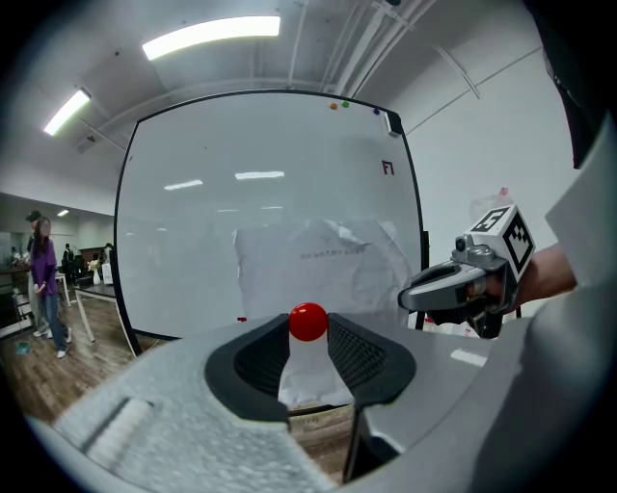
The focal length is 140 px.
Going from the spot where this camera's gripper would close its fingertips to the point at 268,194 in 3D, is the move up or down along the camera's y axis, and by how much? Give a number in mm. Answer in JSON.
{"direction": "up", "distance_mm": 200}

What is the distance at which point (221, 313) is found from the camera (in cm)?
37.3

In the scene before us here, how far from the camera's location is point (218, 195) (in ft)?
1.243

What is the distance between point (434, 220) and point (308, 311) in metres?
1.489

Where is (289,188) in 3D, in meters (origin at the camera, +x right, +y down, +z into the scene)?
(-0.058, -0.171, 0.418)

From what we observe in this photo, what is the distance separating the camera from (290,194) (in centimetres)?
41.8

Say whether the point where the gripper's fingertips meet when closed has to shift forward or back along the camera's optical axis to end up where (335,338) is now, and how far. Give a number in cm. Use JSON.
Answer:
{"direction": "back", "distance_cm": 2.2}

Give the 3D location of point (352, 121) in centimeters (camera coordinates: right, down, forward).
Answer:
(17.0, -48.6, 45.9)

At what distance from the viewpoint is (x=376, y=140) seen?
0.477 meters

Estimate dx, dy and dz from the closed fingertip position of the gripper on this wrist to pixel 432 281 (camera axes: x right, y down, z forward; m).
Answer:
(0.136, -0.010, 0.027)

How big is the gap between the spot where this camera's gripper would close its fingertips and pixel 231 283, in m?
0.360

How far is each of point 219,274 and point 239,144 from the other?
411 mm

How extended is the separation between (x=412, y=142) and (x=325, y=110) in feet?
4.465

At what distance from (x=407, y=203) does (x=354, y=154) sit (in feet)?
0.919

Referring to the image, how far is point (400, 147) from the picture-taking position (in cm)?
50.0

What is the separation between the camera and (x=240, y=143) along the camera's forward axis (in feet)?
1.271

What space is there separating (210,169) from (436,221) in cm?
157.1

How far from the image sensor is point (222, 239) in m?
0.379

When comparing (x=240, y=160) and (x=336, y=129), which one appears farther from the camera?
(x=336, y=129)

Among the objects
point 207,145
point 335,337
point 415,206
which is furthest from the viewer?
point 415,206

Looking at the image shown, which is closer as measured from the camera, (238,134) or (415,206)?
(238,134)

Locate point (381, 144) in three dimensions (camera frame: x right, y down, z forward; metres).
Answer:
(0.290, -0.403, 0.481)

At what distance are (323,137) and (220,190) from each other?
38.4 centimetres

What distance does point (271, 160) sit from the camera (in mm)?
407

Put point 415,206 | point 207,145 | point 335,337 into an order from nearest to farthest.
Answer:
1. point 335,337
2. point 207,145
3. point 415,206

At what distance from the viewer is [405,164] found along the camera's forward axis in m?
0.502
